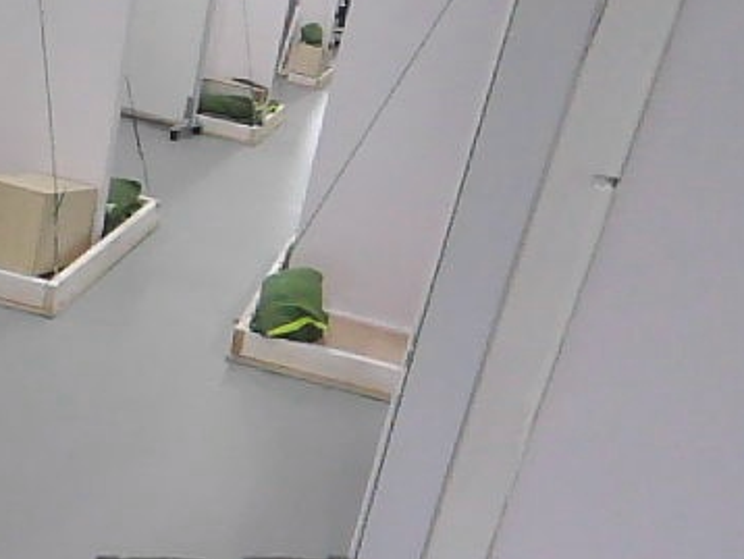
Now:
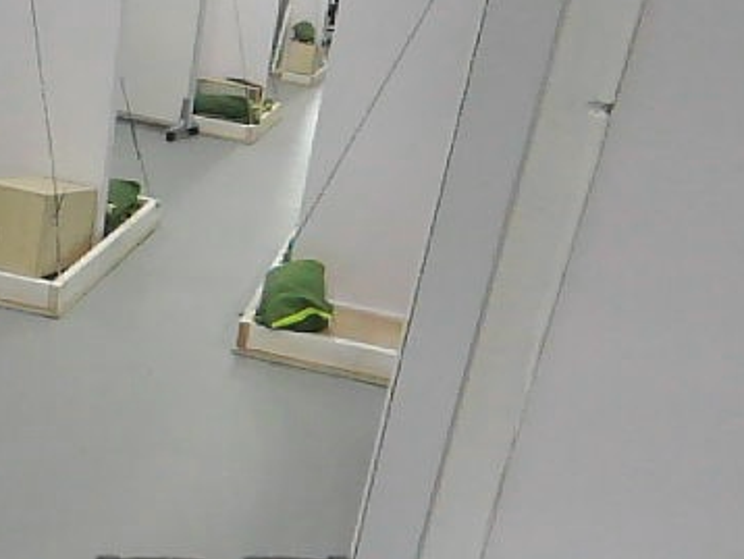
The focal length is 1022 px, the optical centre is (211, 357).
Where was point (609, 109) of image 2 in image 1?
[615, 182]
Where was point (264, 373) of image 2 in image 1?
[259, 381]
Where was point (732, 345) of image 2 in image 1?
[733, 424]
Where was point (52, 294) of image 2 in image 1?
[49, 293]
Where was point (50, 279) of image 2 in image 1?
[47, 278]
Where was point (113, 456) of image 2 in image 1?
[103, 461]
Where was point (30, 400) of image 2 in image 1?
[22, 401]
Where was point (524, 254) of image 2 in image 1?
[525, 323]
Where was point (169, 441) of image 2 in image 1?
[160, 448]
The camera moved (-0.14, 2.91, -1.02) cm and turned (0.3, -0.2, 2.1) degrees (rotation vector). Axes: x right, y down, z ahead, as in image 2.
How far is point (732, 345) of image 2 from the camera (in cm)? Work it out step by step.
Same point in image 1: (733, 424)
Lens distortion: small
With the camera's turn undone = (733, 424) rotated by (-0.3, 0.2, -2.1) degrees = (740, 410)
Shift in y = 410 - 345 = 65 px
Pixels from centre = 410 - 357 = 53 px
Depth = (focal length * move down - pixels from centre * move ahead) / shift = (1022 * 2.91 - 53 * (-1.02)) / 65 = (2974.02 - (-54.06)) / 65 = 3028.08 / 65 = 46.6 cm
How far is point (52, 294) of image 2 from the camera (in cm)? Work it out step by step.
Same point in image 1: (49, 293)
Lens distortion: small
With the camera's turn undone = (49, 293) rotated by (-0.3, 0.2, -2.1) degrees = (51, 304)
Shift in y = 304 - 294 = 10 px
Pixels from centre = 304 - 357 = -53 px
Depth = (focal length * move down - pixels from centre * move ahead) / shift = (1022 * 2.91 - (-53) * (-1.02)) / 10 = (2974.02 - 54.06) / 10 = 2919.96 / 10 = 292.0 cm
